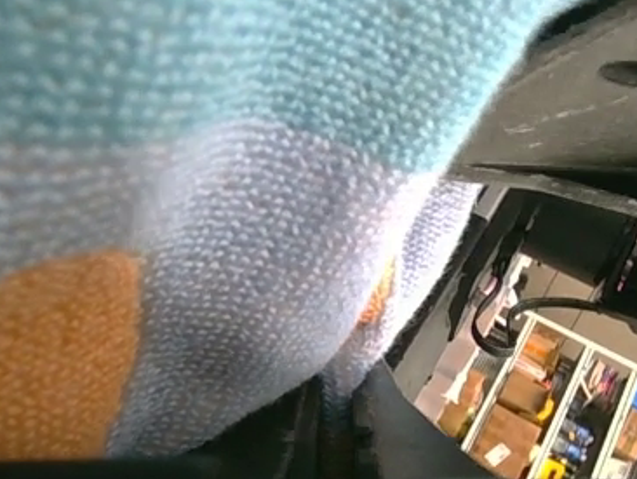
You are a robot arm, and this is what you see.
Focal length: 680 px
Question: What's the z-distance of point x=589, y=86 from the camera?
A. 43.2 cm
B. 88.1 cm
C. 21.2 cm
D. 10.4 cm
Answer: D

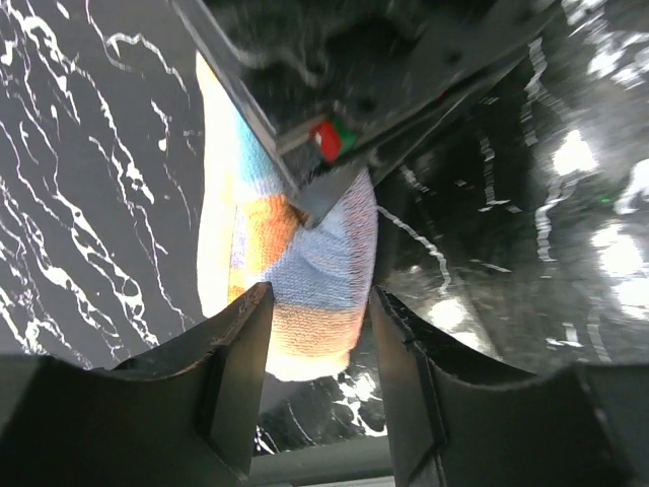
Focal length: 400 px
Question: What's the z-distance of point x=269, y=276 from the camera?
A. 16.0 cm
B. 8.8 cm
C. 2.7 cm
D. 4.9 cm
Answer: A

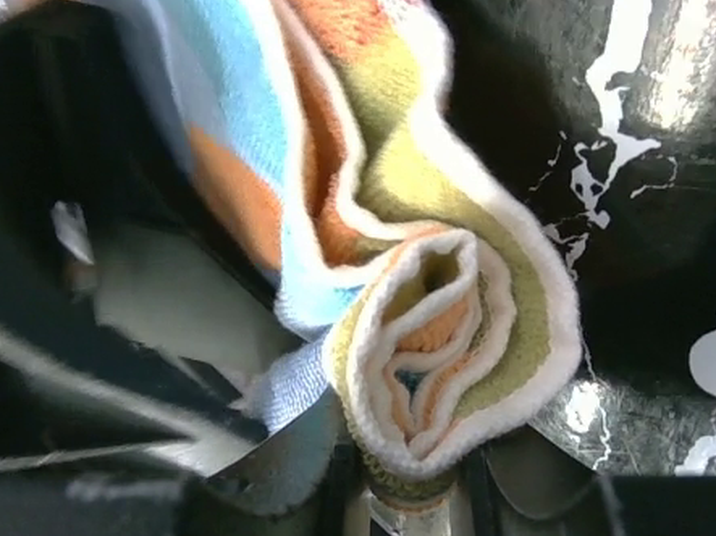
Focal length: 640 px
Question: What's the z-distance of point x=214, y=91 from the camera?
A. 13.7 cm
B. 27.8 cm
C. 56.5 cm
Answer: A

